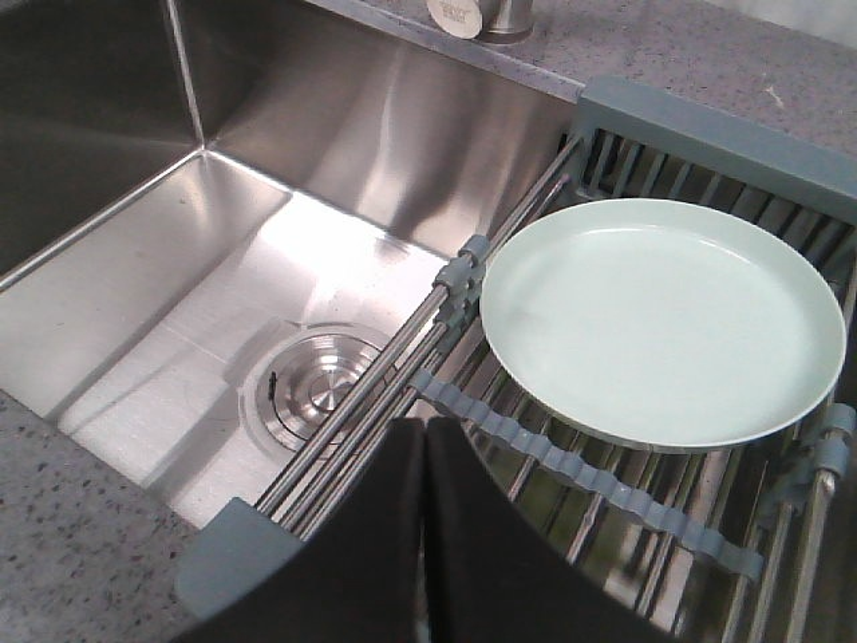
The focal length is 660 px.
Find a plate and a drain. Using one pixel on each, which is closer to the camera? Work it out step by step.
Plate: at (664, 324), depth ≈ 34.7 cm
Drain: at (308, 375), depth ≈ 49.7 cm
Compare the depths: 34.7 < 49.7
Closer to the camera: plate
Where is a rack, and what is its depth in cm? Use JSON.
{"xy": [640, 141], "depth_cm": 40.0}
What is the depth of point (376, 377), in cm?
26.8
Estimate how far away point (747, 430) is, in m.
0.287
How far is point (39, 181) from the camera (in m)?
0.513
